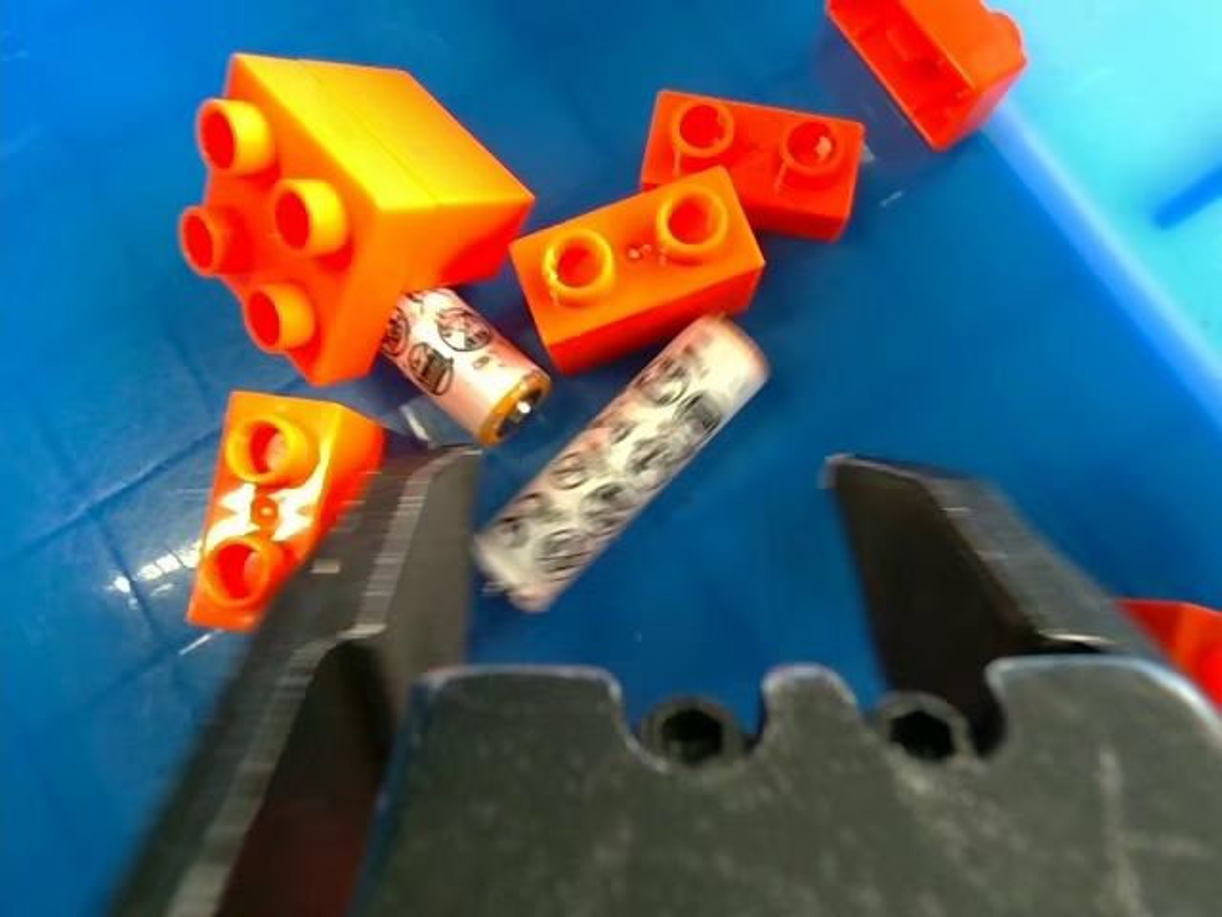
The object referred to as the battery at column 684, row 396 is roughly 5 cm long.
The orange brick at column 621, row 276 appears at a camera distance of 10 cm.
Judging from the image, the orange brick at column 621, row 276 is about 3 cm long.
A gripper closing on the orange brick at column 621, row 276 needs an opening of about 2 cm.
